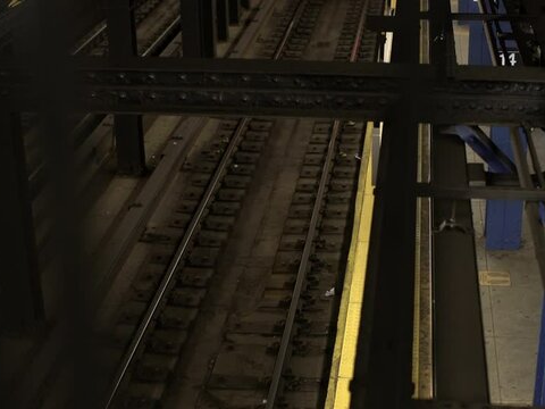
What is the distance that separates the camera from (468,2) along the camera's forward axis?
20.0 metres

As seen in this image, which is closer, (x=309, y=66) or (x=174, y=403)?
(x=309, y=66)

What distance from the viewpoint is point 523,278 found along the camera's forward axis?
594 inches

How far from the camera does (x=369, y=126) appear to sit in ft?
45.1

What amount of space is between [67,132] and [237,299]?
354 inches

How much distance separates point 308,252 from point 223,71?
4.12 meters

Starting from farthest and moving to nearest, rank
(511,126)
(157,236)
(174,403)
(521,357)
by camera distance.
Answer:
1. (521,357)
2. (157,236)
3. (174,403)
4. (511,126)

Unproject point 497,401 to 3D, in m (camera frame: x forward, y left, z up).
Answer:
(11.81, -2.59, -2.27)

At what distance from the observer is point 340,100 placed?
6.45 meters

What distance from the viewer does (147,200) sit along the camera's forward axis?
1138 centimetres

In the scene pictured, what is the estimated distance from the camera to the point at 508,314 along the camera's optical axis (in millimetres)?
13998

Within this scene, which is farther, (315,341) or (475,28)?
(475,28)

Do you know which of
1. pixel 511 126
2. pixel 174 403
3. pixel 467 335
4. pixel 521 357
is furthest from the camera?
pixel 521 357

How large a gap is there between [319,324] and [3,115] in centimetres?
718

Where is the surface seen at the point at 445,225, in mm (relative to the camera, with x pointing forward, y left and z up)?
(5227, -881, -107)

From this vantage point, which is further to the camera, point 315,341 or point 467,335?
point 315,341

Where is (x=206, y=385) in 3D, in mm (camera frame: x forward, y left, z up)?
(8496, 547, -1492)

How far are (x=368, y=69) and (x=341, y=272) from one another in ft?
13.1

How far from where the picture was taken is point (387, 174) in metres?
4.15

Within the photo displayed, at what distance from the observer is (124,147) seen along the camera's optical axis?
1168 cm

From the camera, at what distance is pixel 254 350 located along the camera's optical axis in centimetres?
891

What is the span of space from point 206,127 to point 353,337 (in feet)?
17.2

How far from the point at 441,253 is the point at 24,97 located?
13.1 feet
